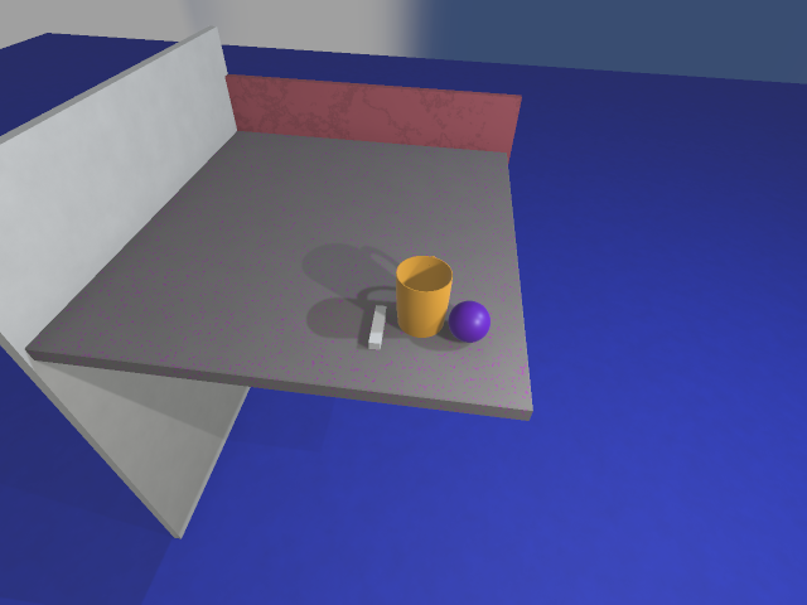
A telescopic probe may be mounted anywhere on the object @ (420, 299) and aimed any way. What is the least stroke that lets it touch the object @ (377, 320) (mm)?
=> roughly 19 mm
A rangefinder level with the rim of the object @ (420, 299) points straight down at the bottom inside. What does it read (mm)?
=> roughly 98 mm
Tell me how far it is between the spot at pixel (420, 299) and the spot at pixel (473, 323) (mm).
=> roughly 89 mm
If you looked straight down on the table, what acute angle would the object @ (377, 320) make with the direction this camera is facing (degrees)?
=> roughly 4°
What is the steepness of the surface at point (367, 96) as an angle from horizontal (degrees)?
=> roughly 90°
